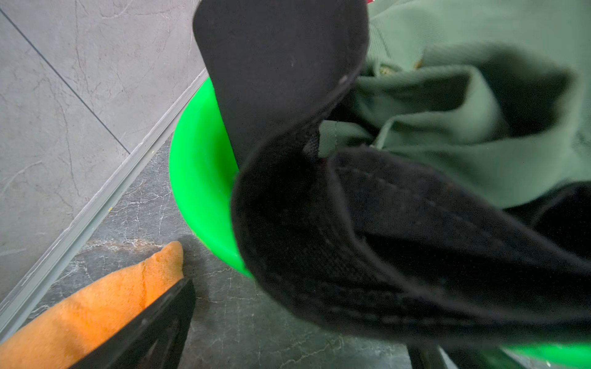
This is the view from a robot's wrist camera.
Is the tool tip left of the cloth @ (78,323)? Nope.
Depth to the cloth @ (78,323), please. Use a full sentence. The estimated depth of the cloth @ (78,323) from the camera is 4in.
